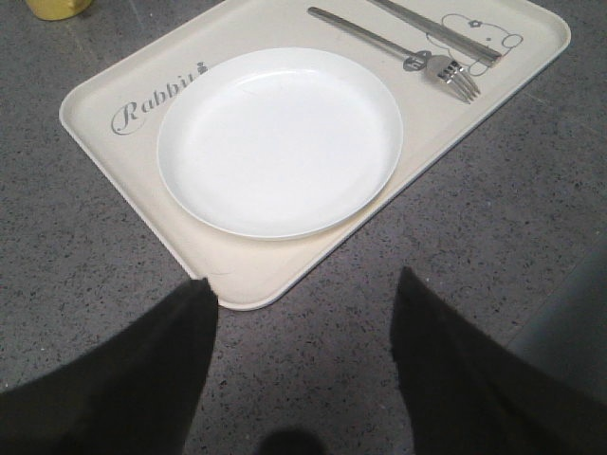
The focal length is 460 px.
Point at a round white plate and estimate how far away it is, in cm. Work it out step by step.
Pixel: (281, 141)
Edges: (157, 144), (401, 144)
Size in the image = 401 - 157 = 244 px
True size ≈ 18.2 cm
Distance = focal length * true size / size in the image = 460 * 18.2 / 244 = 34.3 cm
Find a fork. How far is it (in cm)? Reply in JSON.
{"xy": [443, 70], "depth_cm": 37.9}
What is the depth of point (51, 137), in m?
0.394
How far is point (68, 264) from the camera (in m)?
0.326
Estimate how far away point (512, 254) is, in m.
0.304
